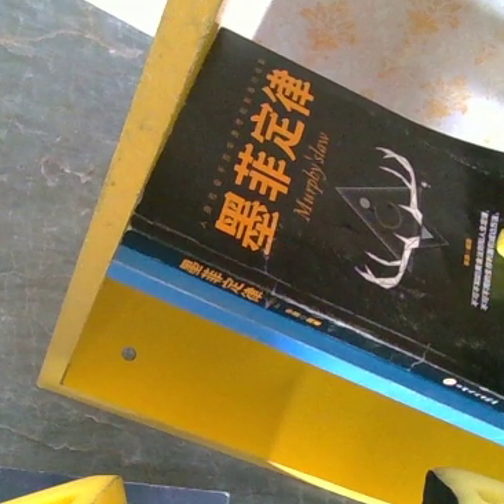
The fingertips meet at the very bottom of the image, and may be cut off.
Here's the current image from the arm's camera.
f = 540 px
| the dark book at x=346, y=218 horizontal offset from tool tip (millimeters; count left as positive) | -33 |
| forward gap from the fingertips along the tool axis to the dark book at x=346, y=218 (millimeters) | 186 |
